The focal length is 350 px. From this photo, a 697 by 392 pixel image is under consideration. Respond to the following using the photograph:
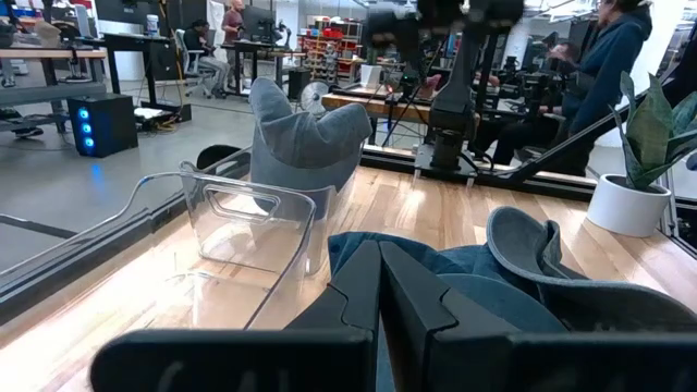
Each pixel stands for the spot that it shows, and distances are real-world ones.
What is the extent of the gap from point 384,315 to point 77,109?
3829 mm

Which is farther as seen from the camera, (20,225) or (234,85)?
(234,85)

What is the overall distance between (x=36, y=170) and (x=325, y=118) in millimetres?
3355

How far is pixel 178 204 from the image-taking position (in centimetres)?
48.8

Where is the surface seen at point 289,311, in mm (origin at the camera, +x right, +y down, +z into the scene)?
(-58, 107, 332)

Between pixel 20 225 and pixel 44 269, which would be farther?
pixel 20 225

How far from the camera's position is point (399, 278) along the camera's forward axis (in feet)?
0.261

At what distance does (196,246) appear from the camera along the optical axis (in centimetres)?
41.7

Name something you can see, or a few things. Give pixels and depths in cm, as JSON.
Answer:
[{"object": "table", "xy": [457, 213], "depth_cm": 58.6}]

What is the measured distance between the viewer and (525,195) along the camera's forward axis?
700 mm

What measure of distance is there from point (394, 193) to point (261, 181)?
250 millimetres

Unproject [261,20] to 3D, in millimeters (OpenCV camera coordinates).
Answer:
(-1087, -2186, 4282)

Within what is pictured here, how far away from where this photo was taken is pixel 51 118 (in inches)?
131.30

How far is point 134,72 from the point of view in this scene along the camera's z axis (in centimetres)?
418.7

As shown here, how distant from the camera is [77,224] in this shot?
207.4 centimetres

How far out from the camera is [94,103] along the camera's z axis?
3.007 m

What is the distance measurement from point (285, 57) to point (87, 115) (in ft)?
7.611

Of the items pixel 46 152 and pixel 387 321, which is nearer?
pixel 387 321
